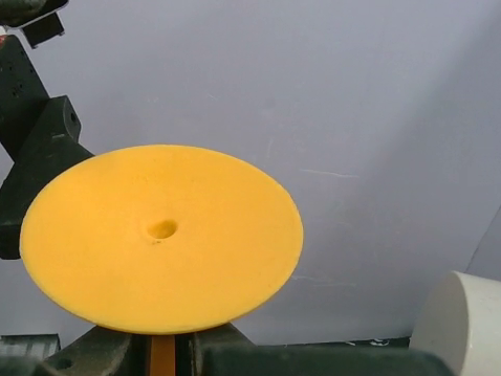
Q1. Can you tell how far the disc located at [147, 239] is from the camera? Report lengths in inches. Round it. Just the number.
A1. 4

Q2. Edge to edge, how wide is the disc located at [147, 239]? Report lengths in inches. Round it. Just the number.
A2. 3

